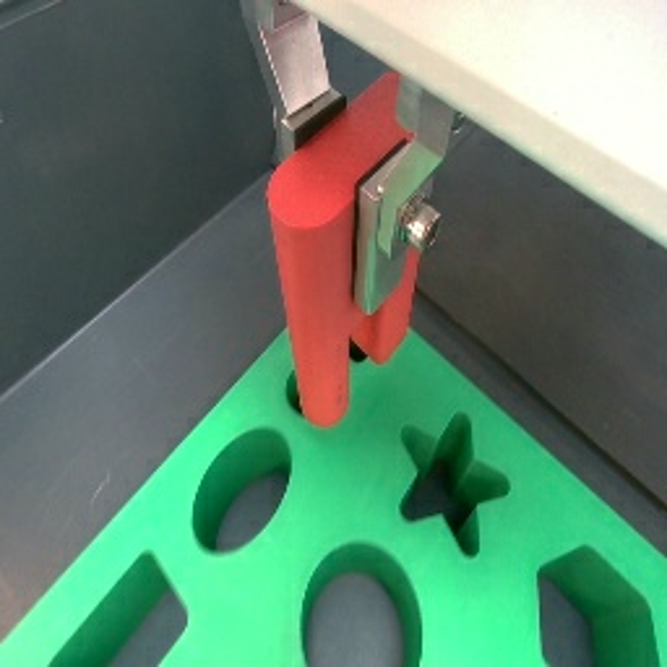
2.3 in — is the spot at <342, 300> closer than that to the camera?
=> No
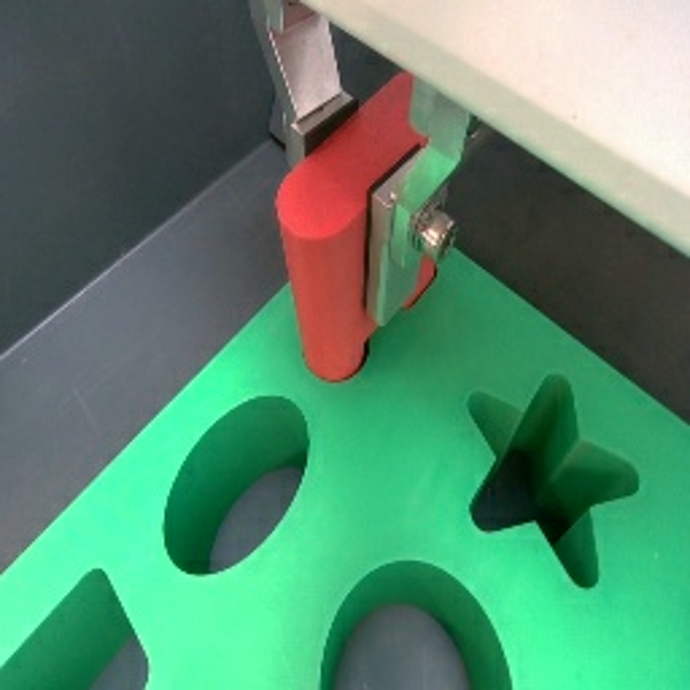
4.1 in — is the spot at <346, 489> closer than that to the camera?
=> No
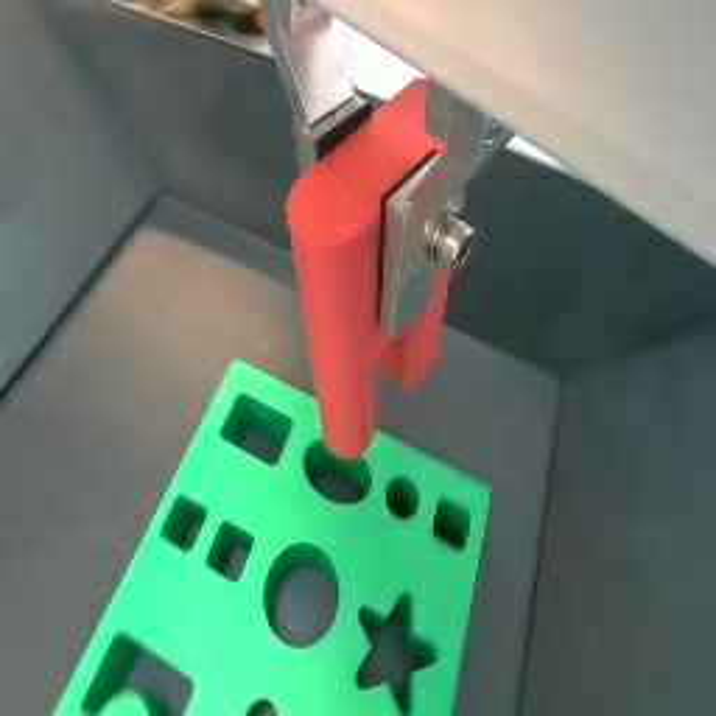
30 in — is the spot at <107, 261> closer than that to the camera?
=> Yes
